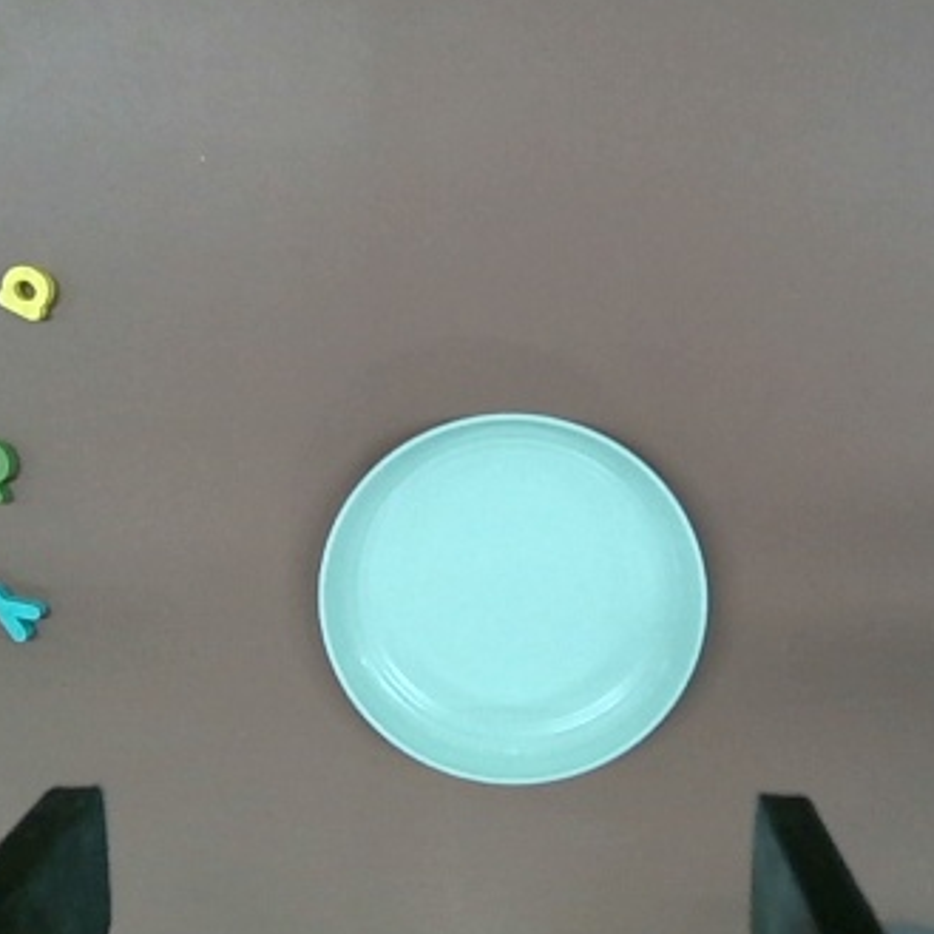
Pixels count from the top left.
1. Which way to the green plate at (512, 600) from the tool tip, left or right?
right
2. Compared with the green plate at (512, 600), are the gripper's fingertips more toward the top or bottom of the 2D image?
bottom
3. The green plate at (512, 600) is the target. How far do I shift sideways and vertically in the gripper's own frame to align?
1.5 cm right; 8.5 cm down
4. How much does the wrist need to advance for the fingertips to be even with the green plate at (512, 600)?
41.3 cm
